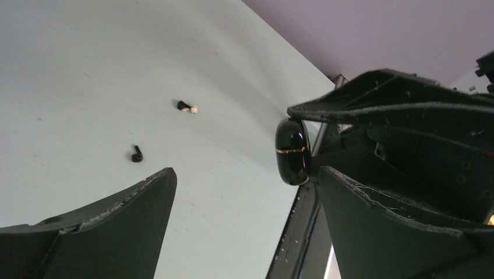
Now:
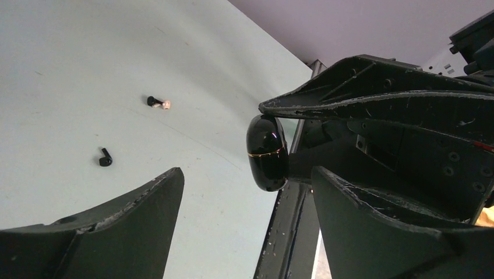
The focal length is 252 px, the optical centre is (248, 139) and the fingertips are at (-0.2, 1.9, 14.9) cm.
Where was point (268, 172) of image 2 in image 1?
[293, 167]
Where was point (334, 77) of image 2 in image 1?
[357, 87]
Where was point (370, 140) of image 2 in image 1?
[389, 148]
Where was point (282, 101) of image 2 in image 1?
[308, 106]
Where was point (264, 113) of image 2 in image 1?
[291, 116]
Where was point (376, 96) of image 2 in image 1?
[394, 105]
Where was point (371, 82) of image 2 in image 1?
[391, 93]
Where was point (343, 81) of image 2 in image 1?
[365, 91]
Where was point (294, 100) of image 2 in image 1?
[319, 106]
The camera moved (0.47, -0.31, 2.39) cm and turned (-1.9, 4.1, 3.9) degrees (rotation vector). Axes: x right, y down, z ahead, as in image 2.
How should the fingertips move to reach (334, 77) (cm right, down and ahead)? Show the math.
Match in image 1: (357, 87)
Lens distortion: small
Corrected for the turn = (357, 87) rotated by (1.9, -4.1, -3.9) degrees = (333, 73)
Shift in y = 73 - 77 = -4 px, too small to triangulate
Depth by eye ≈ 17.5 cm
Right of the camera = (x - centre x) × depth / focal length = (334 - 248) × 17.5 / 252 = 6.0 cm
Down from the camera = (y - centre y) × depth / focal length = (77 - 139) × 17.5 / 252 = -4.3 cm
From the fingertips = (right, down, depth) - fingertips = (6.0, -4.3, 17.5) - (-0.2, 1.9, 14.9) = (6.2, -6.2, 2.6) cm
Between the fingers? no
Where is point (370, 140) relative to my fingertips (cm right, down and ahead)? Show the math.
Match in image 1: (389, 148)
Lens distortion: small
Corrected for the turn = (389, 148) rotated by (1.9, -4.1, -3.9) degrees = (366, 131)
Shift in y = 131 - 140 = -9 px, too small to triangulate
Depth by eye ≈ 18.6 cm
Right of the camera = (x - centre x) × depth / focal length = (370 - 248) × 18.6 / 252 = 9.0 cm
Down from the camera = (y - centre y) × depth / focal length = (140 - 139) × 18.6 / 252 = 0.1 cm
From the fingertips = (right, down, depth) - fingertips = (9.0, 0.1, 18.6) - (-0.2, 1.9, 14.9) = (9.2, -1.8, 3.7) cm
Between the fingers? no
